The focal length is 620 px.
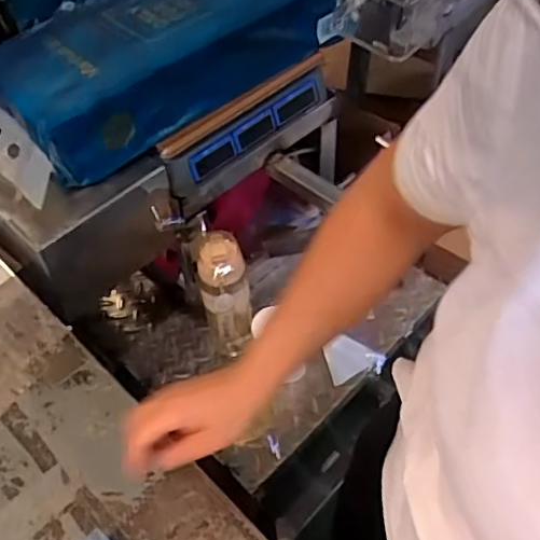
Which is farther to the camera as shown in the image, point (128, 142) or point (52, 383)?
point (128, 142)

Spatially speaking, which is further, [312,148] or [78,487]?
[312,148]

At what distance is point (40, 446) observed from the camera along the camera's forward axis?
62.9cm

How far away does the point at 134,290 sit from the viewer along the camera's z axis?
1105 millimetres

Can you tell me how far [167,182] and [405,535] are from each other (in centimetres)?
52.0

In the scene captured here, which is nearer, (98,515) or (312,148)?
(98,515)

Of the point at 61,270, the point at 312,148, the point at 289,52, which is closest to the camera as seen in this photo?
the point at 61,270

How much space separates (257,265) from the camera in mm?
1137

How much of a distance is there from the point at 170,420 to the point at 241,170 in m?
0.478

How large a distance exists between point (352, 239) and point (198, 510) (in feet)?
0.986

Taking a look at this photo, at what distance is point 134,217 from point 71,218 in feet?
0.289

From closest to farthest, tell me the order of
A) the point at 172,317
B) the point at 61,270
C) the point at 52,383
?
the point at 52,383, the point at 61,270, the point at 172,317

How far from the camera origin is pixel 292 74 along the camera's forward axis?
0.909 metres

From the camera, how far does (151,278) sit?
3.632 feet

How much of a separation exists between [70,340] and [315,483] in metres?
0.716

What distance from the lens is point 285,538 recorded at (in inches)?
47.85

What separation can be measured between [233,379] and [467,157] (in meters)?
0.280

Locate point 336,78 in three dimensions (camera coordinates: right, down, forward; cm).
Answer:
(16.8, -48.3, 153.3)

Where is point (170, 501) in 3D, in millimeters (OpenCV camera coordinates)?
(-95, 219, 597)

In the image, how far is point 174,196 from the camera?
0.834 meters

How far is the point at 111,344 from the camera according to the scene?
39.81 inches

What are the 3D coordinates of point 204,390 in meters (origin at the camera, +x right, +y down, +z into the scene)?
(-0.055, 0.099, 0.516)

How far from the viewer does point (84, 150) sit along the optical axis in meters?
0.732
